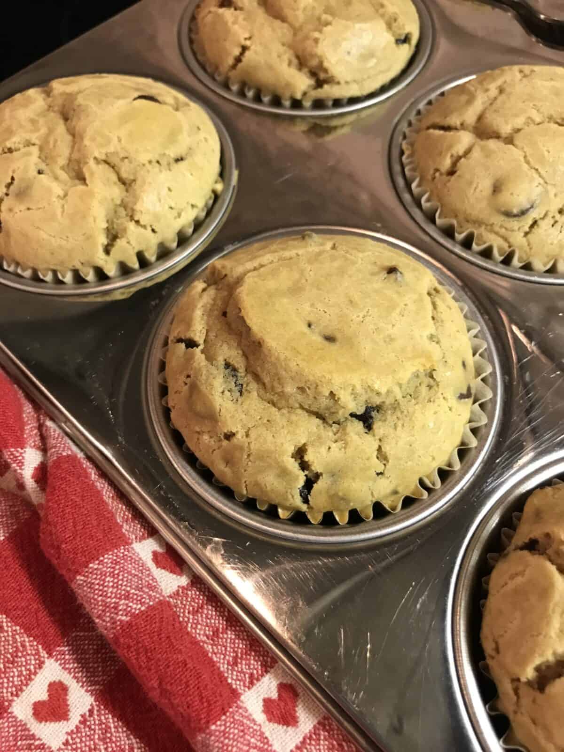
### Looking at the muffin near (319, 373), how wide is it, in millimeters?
Around 59 millimeters

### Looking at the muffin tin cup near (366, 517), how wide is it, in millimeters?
Around 67 millimeters

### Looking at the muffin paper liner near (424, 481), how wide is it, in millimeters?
Around 56 millimeters

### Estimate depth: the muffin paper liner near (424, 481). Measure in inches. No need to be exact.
Around 7 inches

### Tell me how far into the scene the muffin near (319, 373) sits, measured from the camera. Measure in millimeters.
Around 178 millimeters

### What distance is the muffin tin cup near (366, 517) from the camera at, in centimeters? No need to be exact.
Around 19 centimeters

